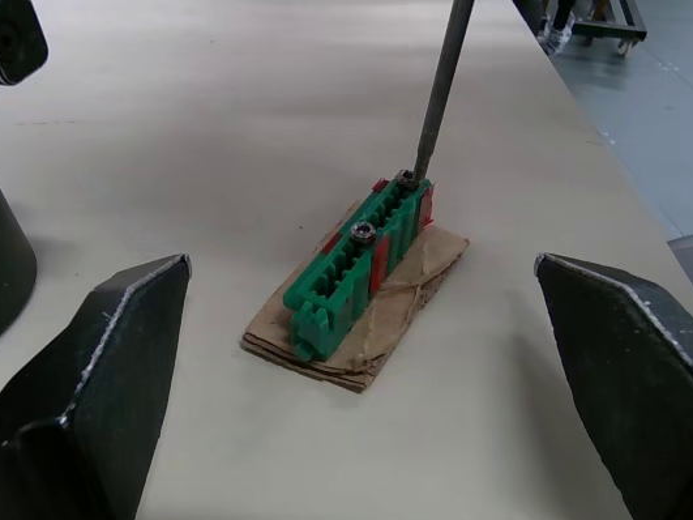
farther one between the spot at pixel (4, 258) and the spot at pixel (71, 171) = the spot at pixel (71, 171)
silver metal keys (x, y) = can't see any silver metal keys
green holder (x, y) = (359, 263)
sensor-to-spot at pixel (478, 469) distance = 3.4 inches
